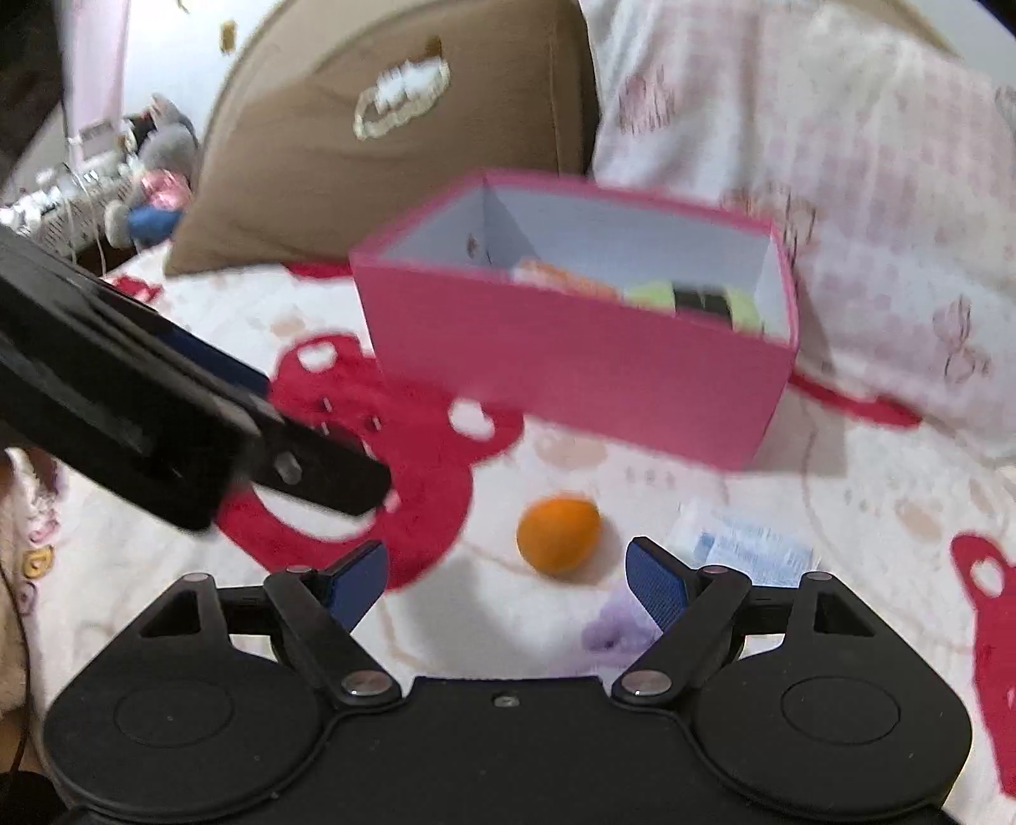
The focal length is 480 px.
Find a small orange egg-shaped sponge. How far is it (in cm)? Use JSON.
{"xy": [557, 535], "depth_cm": 23.6}
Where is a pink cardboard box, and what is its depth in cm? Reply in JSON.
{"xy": [572, 369], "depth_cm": 28.5}
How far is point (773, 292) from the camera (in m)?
0.30
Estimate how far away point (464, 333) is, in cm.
30.0
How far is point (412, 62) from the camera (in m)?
0.42
